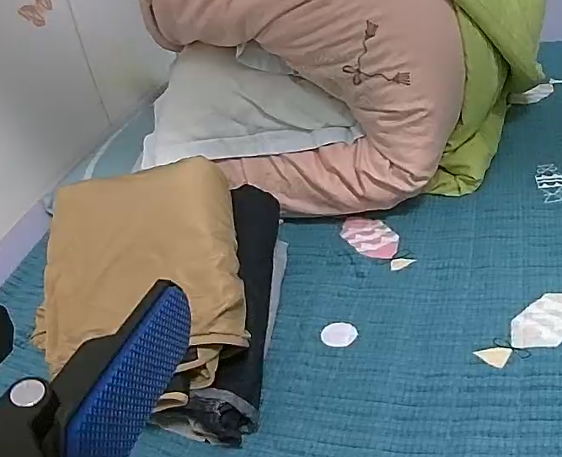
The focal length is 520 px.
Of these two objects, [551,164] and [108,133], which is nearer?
[551,164]

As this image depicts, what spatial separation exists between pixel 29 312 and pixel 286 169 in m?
0.485

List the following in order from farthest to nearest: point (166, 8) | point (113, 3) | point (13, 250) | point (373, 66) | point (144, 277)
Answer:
point (113, 3) → point (13, 250) → point (166, 8) → point (373, 66) → point (144, 277)

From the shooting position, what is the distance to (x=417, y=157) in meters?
0.669

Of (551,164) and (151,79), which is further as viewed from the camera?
(151,79)

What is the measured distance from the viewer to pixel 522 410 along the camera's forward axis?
17.36 inches

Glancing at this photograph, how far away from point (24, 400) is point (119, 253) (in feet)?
1.656

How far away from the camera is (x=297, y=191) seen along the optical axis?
2.473ft

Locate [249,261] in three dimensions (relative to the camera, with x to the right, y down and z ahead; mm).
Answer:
(-37, 39, 611)

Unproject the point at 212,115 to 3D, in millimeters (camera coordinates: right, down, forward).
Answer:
(-107, -168, 785)

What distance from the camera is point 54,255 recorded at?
1.957ft

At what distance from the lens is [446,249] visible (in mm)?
657

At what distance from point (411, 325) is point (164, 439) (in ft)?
1.020

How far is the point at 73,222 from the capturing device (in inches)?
23.94

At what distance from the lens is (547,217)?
0.635 meters

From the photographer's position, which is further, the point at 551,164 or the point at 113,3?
the point at 113,3

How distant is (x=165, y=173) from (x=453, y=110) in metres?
0.395

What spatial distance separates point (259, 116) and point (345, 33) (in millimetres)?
188

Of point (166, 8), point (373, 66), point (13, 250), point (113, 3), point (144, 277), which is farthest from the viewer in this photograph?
point (113, 3)

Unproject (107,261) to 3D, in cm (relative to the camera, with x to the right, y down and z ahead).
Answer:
(-19.6, 4.2, 56.5)

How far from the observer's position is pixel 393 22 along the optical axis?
62.6 cm

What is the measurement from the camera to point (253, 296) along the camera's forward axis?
57.6 cm
